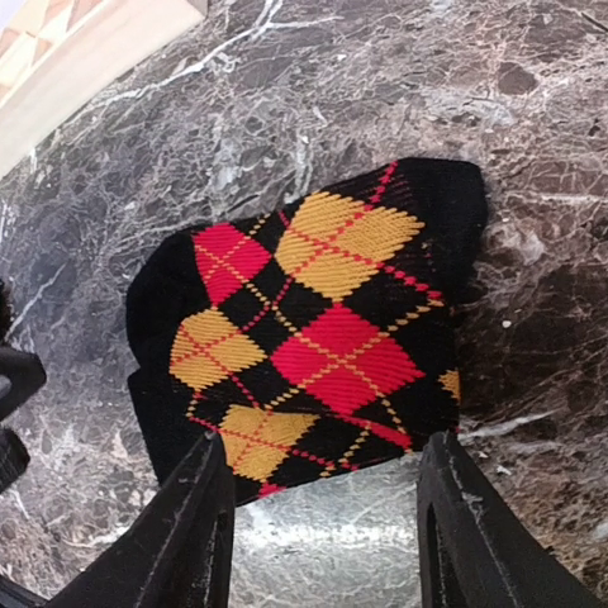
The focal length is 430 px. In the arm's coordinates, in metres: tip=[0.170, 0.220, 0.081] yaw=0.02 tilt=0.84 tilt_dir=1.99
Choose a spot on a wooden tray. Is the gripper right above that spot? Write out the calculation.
Wooden tray: at (62, 50)
Going straight down, the gripper lands at: (395, 428)
Gap right in the image ≈ -0.194 m
Gap up in the image ≈ 0.211 m
Image right, in the arm's axes = (cos(yaw), sin(yaw)) = (cos(0.02), sin(0.02)) = (1.000, 0.020)
Image up, in the arm's axes = (-sin(yaw), cos(yaw)) = (-0.020, 1.000)
Move = gap right · image right + gap up · image up = -0.194 · (1.000, 0.020) + 0.211 · (-0.020, 1.000) = (-0.198, 0.207) m
New position = tip + move = (0.170, 0.220) + (-0.198, 0.207) = (-0.028, 0.427) m
Length of the move = √((-0.198)² + 0.207²) = 0.286 m
Lined up (within 0.02 m)? 0.286 ≥ 0.02, so no
